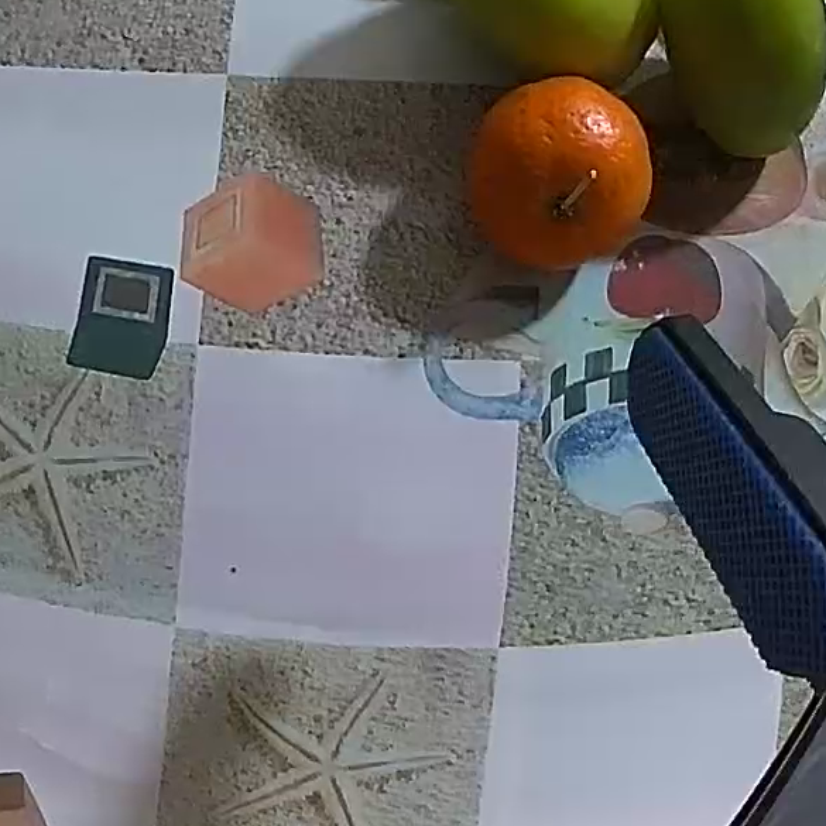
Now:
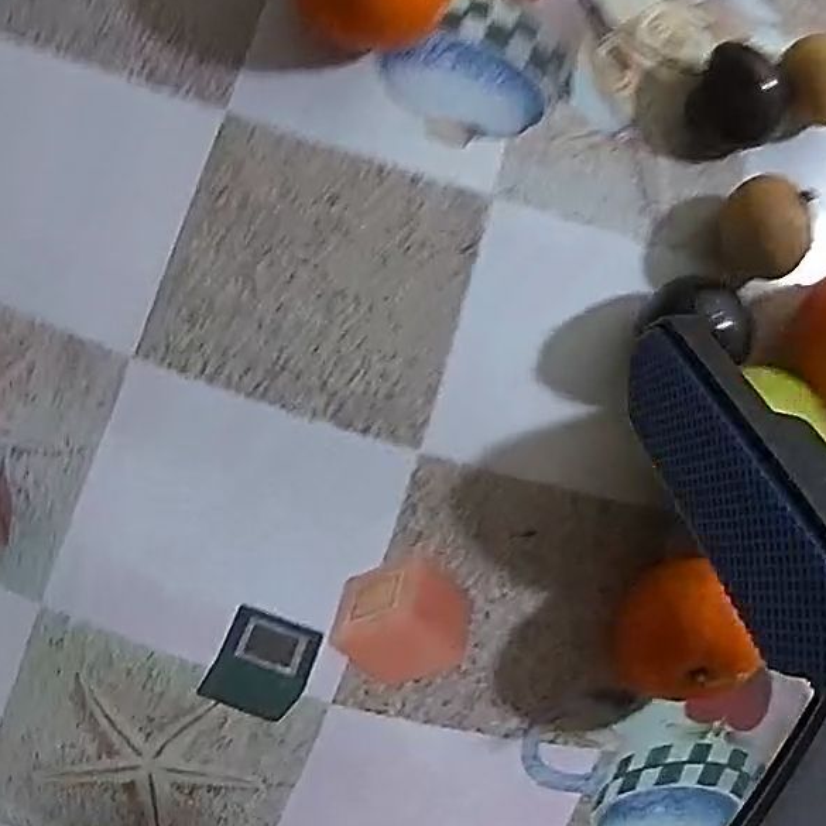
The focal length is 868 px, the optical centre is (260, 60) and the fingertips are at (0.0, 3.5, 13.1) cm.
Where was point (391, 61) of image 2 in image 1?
out of view
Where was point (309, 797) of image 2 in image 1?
[207, 467]
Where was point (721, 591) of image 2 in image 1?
[548, 94]
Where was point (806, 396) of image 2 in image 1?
out of view
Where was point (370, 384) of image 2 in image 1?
[168, 27]
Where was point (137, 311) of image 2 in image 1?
out of view
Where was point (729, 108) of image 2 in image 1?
out of view
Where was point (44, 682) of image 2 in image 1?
out of view
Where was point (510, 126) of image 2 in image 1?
out of view
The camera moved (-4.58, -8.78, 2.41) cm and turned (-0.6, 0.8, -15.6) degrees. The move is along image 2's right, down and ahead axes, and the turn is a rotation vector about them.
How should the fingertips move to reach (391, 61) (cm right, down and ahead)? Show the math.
Match in image 1: out of view, so can't triangulate
Depth ≈ 21.3 cm
Right of the camera = (x - centre x) * depth / focal length = (391 - 260) * 21.3 / 868 = 3.2 cm
Down from the camera = (y - centre y) * depth / focal length = (61 - 60) * 21.3 / 868 = 0.0 cm
Offset = (right, down, depth) - fingertips = (3.2, 0.0, 21.3) - (0.0, 3.5, 13.1) = (3.2, -3.5, 8.2) cm
If I closed now, would that point be between the fingertips? no
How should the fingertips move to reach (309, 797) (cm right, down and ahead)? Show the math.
Match in image 1: (207, 467)
Lens distortion: too large to triangulate
Depth ≈ 14.1 cm
Right of the camera ≈ 1.1 cm
Down from the camera ≈ 16.4 cm
Offset = (right, down, depth) - fingertips = (1.1, 16.4, 14.1) - (0.0, 3.5, 13.1) = (1.1, 12.9, 1.0) cm
If I closed now, would that point be between the fingertips? no
